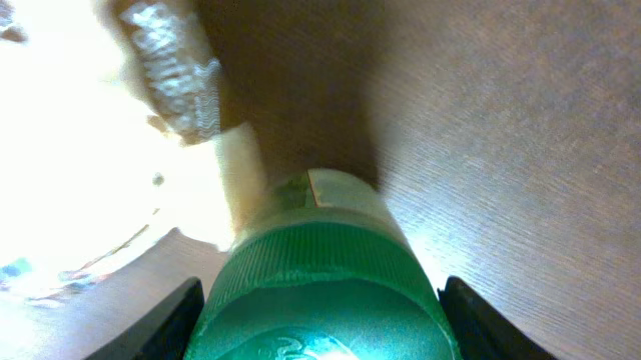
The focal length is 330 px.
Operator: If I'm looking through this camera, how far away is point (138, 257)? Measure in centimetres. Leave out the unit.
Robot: 19.5
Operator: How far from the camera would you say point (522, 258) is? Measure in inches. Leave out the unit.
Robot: 6.6
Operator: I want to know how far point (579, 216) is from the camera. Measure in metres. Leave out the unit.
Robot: 0.156
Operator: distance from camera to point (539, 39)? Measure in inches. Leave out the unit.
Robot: 5.2
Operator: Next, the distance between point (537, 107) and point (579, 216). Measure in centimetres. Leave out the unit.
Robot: 6.1
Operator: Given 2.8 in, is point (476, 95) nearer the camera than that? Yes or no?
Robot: No
